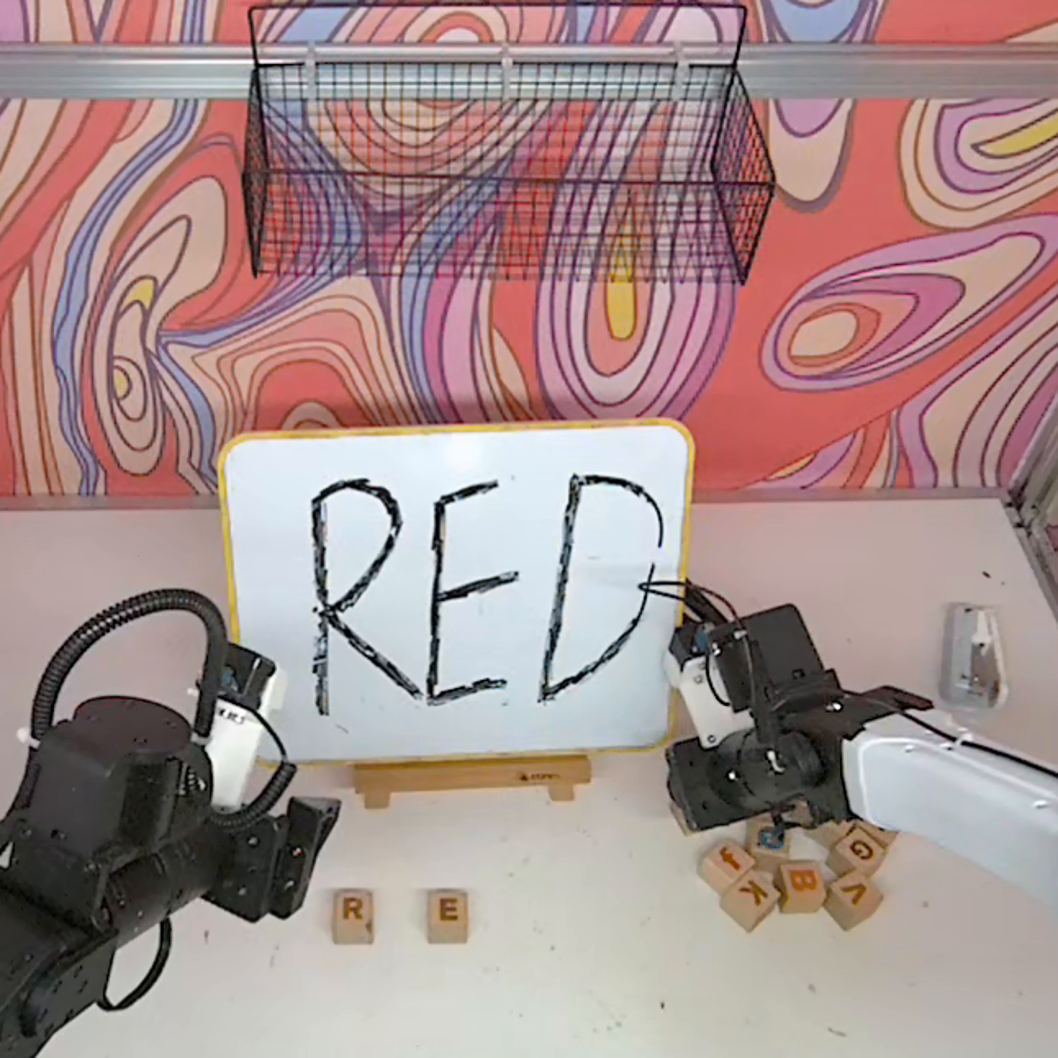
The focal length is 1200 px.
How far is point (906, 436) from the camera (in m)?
1.22
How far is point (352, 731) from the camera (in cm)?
95.7
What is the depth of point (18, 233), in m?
1.03
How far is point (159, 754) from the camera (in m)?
0.55
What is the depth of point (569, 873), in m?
0.97
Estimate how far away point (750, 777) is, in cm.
80.4
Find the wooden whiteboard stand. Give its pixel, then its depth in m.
(375, 782), 0.967 m
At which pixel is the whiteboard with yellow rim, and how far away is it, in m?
(413, 590), 0.914 m
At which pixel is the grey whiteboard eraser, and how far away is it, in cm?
(975, 641), 108.6 cm
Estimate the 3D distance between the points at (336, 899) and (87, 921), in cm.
38.8
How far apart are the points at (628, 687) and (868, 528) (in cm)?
46.3
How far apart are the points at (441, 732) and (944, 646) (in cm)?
48.5
